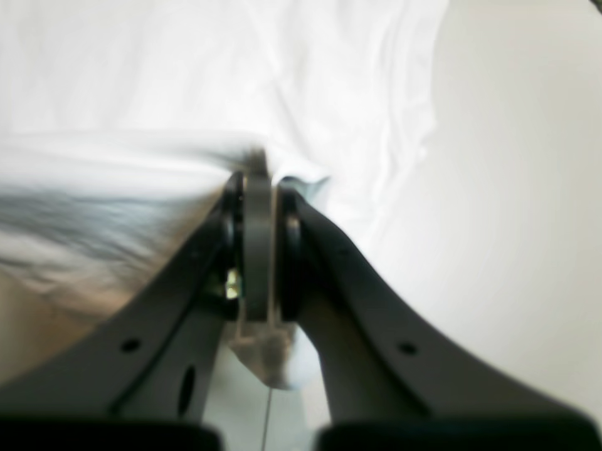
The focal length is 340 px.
| viewer distance to pixel (555, 124) | 27.0 centimetres. |
| pixel (362, 327) range from camera | 6.3 centimetres. |
| depth separation pixel (143, 318) to pixel (577, 305) | 19.9 centimetres. |
| camera-to-pixel (562, 21) distance | 27.9 centimetres. |
| pixel (435, 307) camera range | 24.3 centimetres. |
| camera-to-pixel (550, 269) distance | 25.9 centimetres. |
